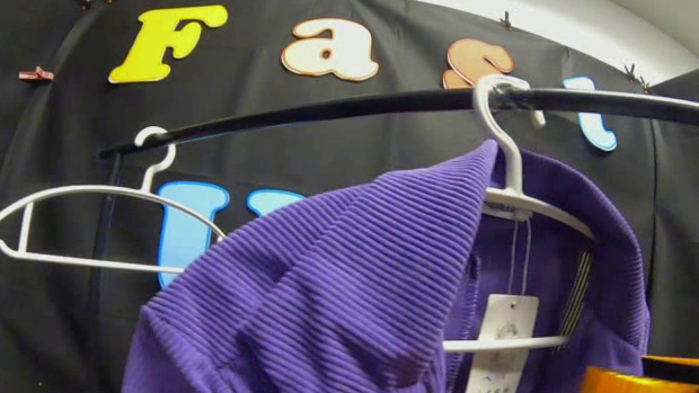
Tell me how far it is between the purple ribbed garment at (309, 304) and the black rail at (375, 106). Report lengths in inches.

6.7 in

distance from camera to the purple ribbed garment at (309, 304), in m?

0.142 m

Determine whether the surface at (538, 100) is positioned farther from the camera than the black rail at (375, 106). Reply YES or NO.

NO

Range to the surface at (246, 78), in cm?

75.9 cm

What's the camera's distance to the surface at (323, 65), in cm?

78.8 cm

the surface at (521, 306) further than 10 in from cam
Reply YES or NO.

NO

